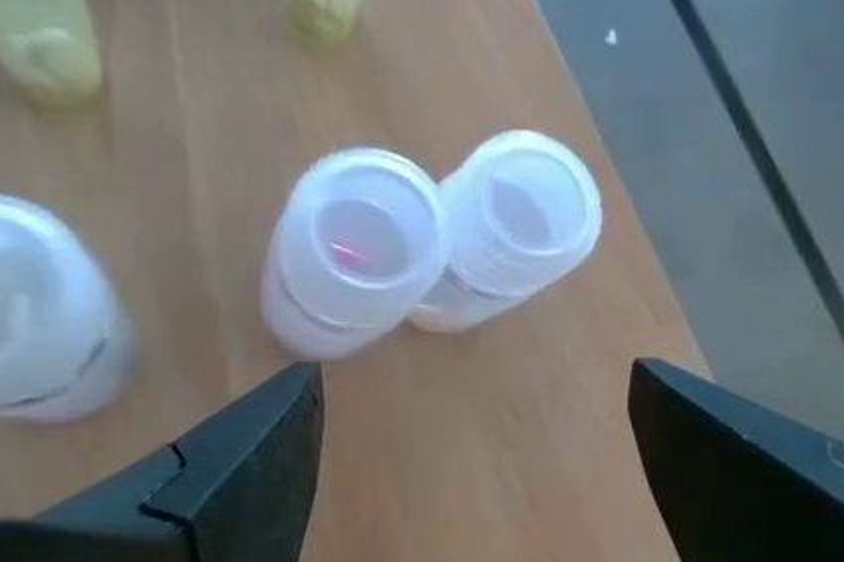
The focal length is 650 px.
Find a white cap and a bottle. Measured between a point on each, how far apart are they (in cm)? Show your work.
White cap: pixel (358, 257), depth ≈ 11.9 cm
Bottle: pixel (521, 201), depth ≈ 13.2 cm
Offset across the image ≈ 3.4 cm
Depth offset = 13.2 − 11.9 = 1.3 cm
Total distance = √(offset across the image² + depth offset²) = √(3.4² + 1.3²) = 3.6 cm
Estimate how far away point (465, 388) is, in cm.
18.5
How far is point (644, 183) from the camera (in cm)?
153.8
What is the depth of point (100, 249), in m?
0.16
